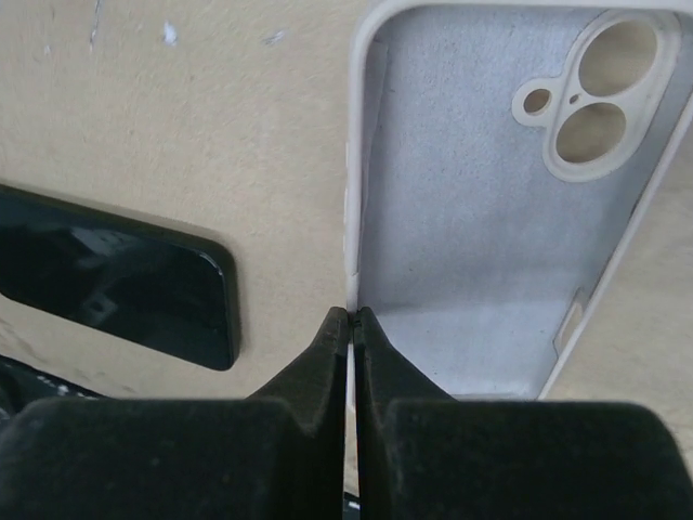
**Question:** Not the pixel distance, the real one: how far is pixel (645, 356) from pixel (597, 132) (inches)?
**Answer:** 3.4 in.

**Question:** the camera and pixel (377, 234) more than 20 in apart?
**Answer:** No.

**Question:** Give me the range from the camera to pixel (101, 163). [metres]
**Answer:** 0.191 m.

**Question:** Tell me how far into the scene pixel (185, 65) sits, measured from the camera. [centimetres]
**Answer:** 15.6 cm.

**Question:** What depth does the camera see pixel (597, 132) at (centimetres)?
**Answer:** 12.9 cm.

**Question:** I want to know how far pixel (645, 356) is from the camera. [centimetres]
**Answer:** 16.3 cm.

